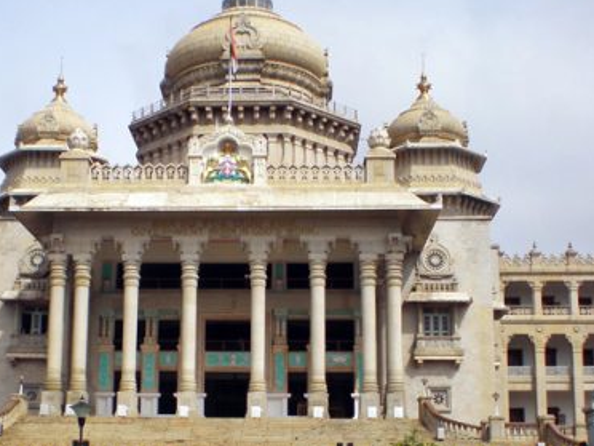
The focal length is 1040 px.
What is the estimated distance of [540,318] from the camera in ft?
201

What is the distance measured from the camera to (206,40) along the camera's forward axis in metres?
52.2

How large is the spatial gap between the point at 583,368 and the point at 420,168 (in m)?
19.1

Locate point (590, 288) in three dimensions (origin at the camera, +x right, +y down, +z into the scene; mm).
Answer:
(17369, 3899, 62980)

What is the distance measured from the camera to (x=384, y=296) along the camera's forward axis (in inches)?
1647

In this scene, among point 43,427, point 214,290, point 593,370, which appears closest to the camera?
point 43,427

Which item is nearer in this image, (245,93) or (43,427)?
(43,427)

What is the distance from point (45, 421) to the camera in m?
35.3

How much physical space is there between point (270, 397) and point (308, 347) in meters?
2.53

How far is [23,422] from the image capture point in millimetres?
35069

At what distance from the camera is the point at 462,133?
5084 cm

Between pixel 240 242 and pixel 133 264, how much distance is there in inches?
162

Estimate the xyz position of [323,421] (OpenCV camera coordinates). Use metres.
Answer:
(0.88, 6.65, 34.94)

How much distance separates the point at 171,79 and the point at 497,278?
785 inches

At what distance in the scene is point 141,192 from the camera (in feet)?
128

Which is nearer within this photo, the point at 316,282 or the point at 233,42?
the point at 316,282

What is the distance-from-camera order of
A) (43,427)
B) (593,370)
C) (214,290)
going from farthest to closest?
(593,370), (214,290), (43,427)

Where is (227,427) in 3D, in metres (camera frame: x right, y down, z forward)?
(-2.32, 6.83, 34.57)

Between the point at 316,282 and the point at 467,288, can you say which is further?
the point at 467,288

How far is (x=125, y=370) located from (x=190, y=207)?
254 inches

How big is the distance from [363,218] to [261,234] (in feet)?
12.6

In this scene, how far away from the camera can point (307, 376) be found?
42181mm

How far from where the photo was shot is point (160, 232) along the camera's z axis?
128 ft
